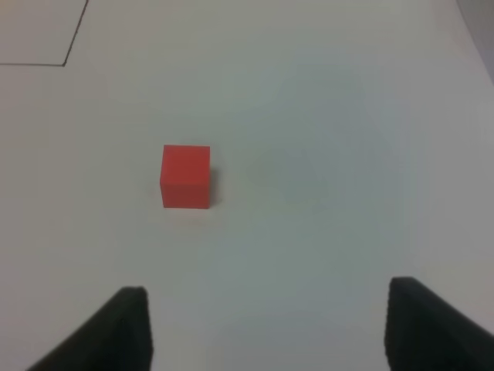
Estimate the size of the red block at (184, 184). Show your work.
Real size ~ 5.3 cm
Edges: (184, 145), (184, 207)
Size in the image = 207 - 145 = 62 px
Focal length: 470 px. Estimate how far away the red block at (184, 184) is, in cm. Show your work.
Depth = focal length * real size / size in the image = 470 * 5.3 / 62 = 40.2 cm
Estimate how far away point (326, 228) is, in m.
0.410
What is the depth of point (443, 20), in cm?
62.5
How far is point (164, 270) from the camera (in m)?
0.375
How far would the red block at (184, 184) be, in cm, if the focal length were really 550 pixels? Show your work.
Depth = focal length * real size / size in the image = 550 * 5.3 / 62 = 47.0 cm
